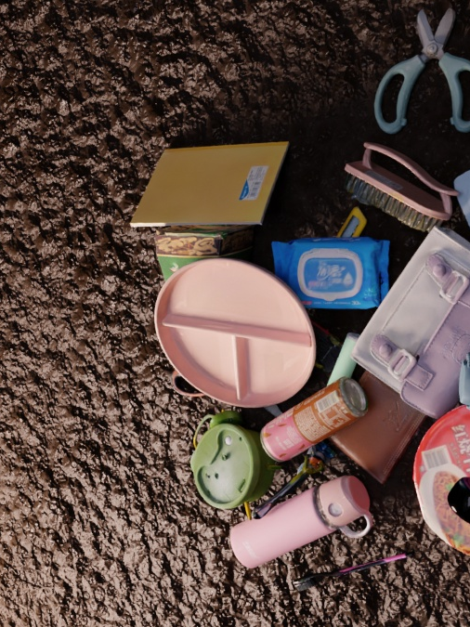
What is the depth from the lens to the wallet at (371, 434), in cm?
112.6
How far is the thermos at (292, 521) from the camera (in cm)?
116.2
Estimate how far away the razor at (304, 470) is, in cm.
115.2
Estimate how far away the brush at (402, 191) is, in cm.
107.6
